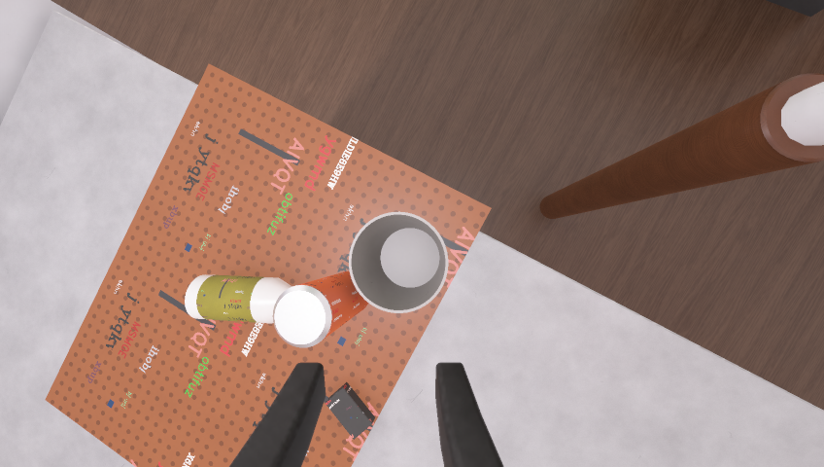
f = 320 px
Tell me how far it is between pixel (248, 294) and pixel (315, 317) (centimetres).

14.3

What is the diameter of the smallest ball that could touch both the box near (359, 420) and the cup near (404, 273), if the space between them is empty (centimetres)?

13.1

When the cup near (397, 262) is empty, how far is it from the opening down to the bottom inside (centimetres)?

8.3

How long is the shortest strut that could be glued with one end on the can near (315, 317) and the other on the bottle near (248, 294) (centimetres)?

1.7

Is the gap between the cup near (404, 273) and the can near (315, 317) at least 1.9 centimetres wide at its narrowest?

no

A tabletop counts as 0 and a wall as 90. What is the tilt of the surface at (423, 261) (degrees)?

0

